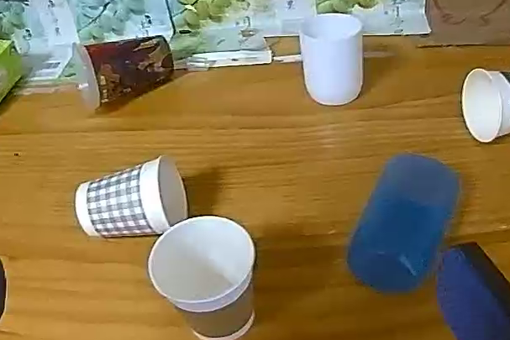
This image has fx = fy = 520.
After a horizontal flip of the image, would the white-and-brown paper cup at pixel <205, 276> sit on the left side of the panda cup at pixel <507, 102>?
A) no B) yes
Answer:
A
Sharing only one half of the picture, left or right, which half would mostly show the panda cup at pixel <507, 102>?
A) right B) left
Answer:
A
Suppose the frame gets spun around a half turn. Would the white cup at pixel <331, 60> then be to the right or left of the checked cup at pixel <129, 196>?
A) right B) left
Answer:
B
If the robot shifts sideways to the camera's left, does it go toward or away from the checked cup at pixel <129, 196>?
A) toward B) away from
Answer:
A
If I want a cropped picture showing the white cup at pixel <331, 60> without the white-and-brown paper cup at pixel <205, 276>, should I cut from the left or right side?
A) right B) left
Answer:
B
If you push the blue cup at pixel <402, 222> toward the centre of the photo, on which side of it are you, right or left?
A) left B) right
Answer:
B
